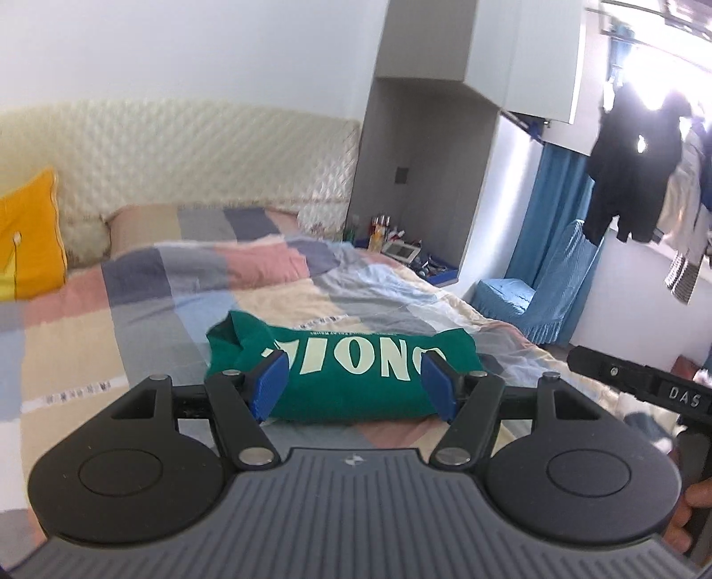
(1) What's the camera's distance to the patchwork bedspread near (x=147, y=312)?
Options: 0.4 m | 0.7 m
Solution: 0.7 m
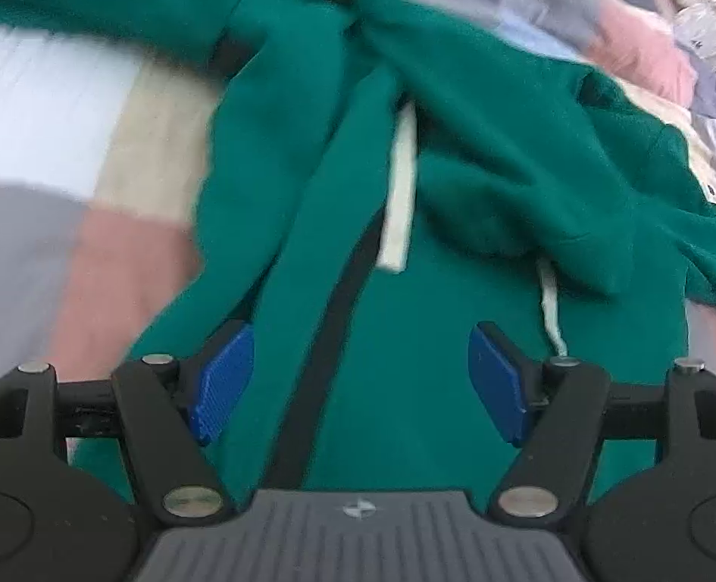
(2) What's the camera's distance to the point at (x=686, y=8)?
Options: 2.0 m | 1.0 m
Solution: 1.0 m
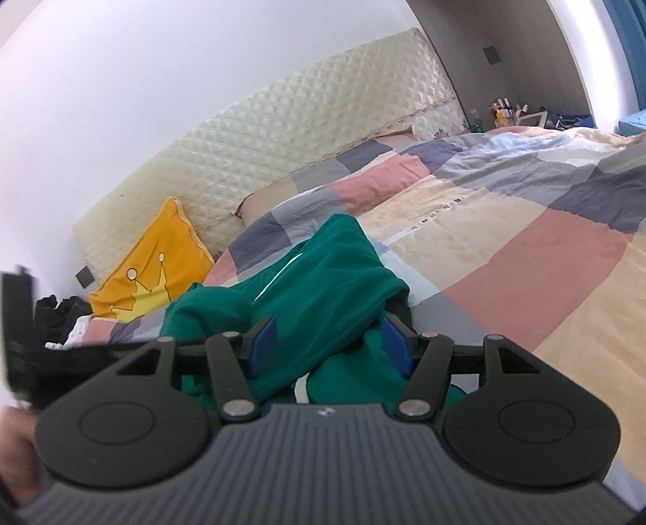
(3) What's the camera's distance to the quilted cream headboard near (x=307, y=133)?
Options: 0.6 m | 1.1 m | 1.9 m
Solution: 1.1 m
